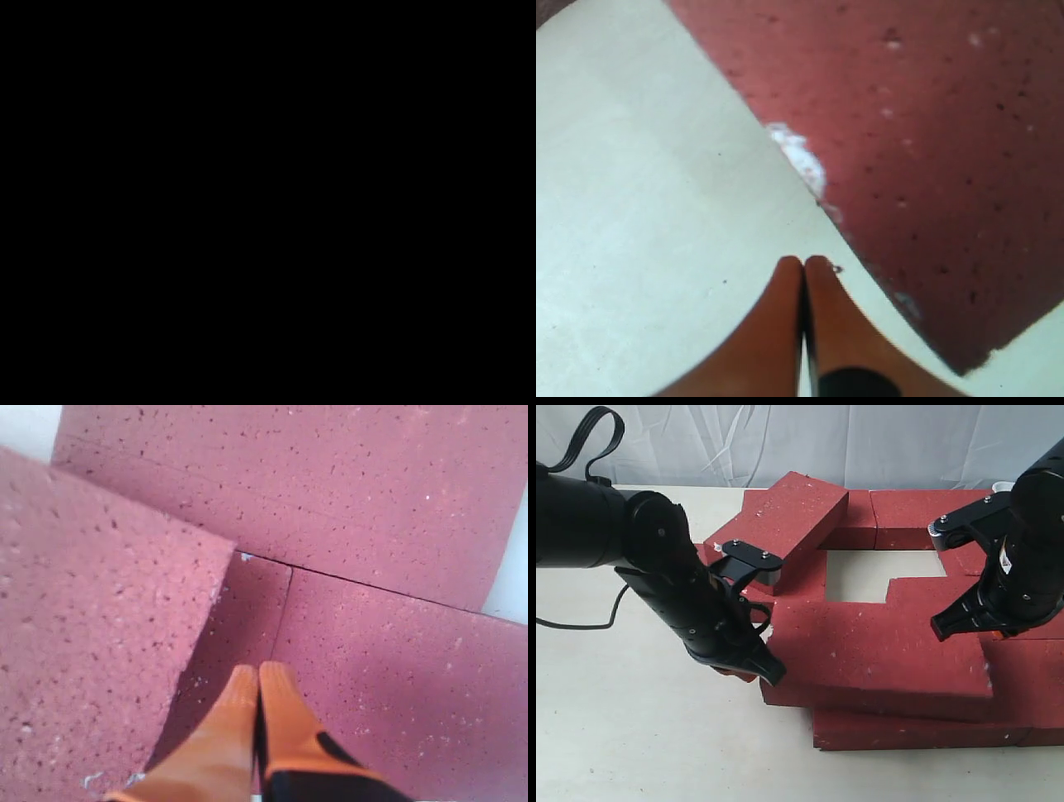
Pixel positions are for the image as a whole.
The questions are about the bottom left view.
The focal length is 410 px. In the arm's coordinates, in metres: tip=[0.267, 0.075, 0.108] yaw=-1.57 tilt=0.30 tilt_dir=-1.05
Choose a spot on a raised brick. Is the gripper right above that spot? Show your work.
Raised brick: at (91, 620)
Going straight down, the gripper lands at: (217, 621)
Offset right in the image ≈ -0.048 m
Offset up in the image ≈ 0.018 m
Image right, in the arm's axes = (cos(yaw), sin(yaw)) = (cos(-1.57), sin(-1.57)) = (0.001, -1.000)
Image up, in the arm's axes = (-sin(yaw), cos(yaw)) = (1.000, 0.001)
Move = offset right * image right + offset up * image up = -0.048 * (0.001, -1.000) + 0.018 * (1.000, 0.001) = (0.018, 0.048) m
Goal = tip + move = (0.267, 0.075) + (0.018, 0.048) = (0.285, 0.123) m
Distance to move = sqrt(0.018^2 + 0.048^2) = 0.051 m
Lined up (within 0.02 m)? 0.051 >= 0.02, so no
